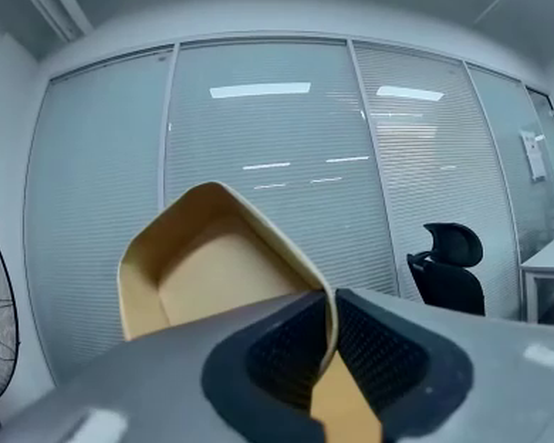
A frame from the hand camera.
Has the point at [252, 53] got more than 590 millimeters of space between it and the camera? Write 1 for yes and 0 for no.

1

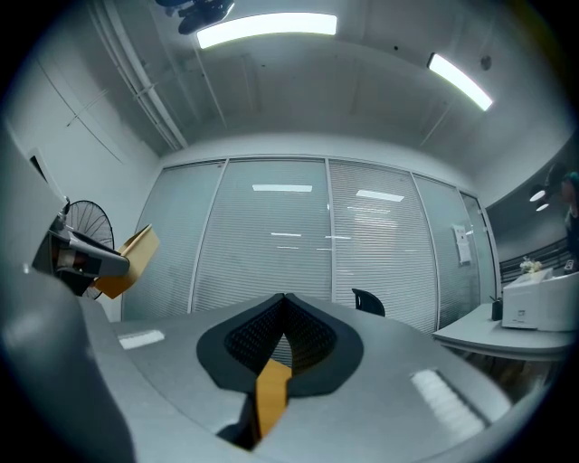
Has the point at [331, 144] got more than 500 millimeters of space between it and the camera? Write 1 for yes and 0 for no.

1

